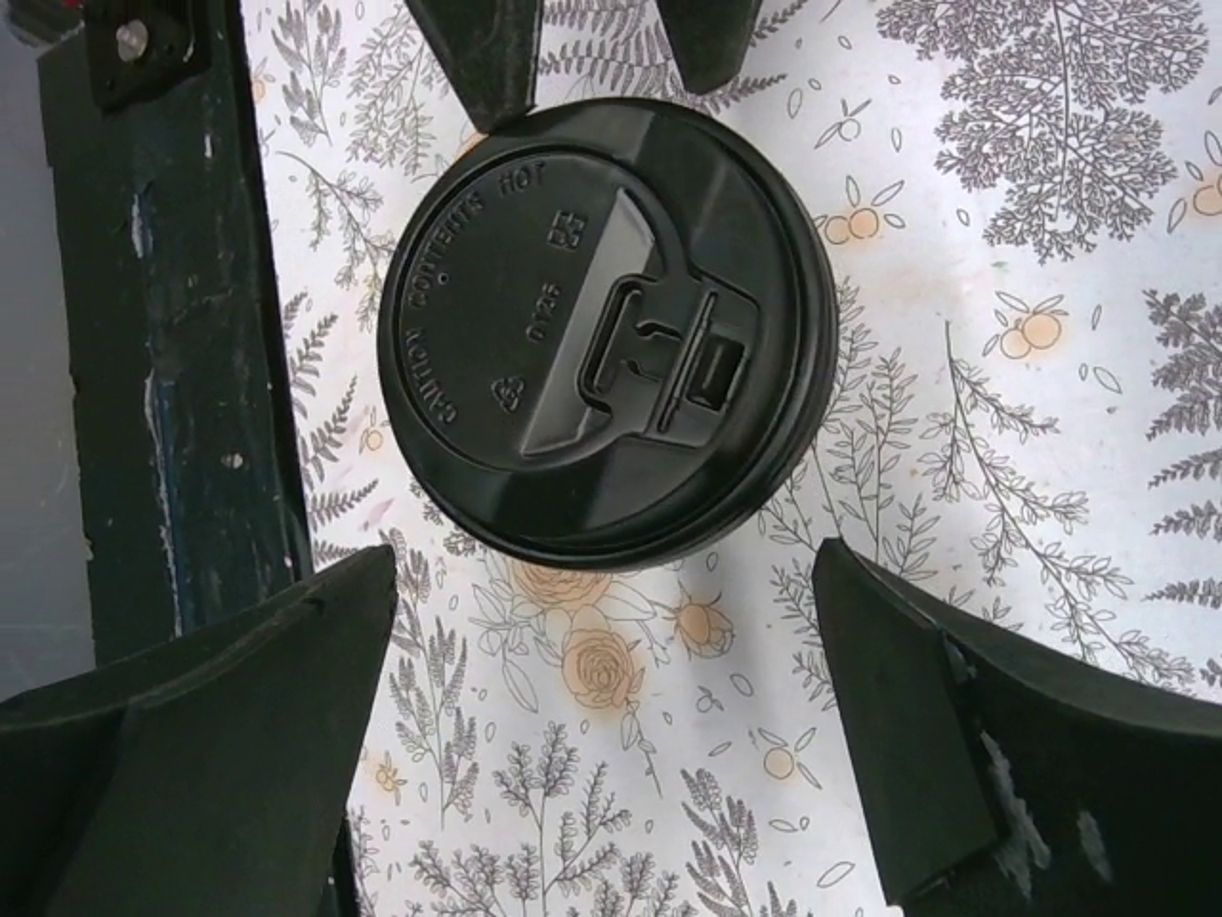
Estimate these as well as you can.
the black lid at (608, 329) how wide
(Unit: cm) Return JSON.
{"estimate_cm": 8.6}
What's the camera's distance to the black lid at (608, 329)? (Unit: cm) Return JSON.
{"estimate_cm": 13.1}
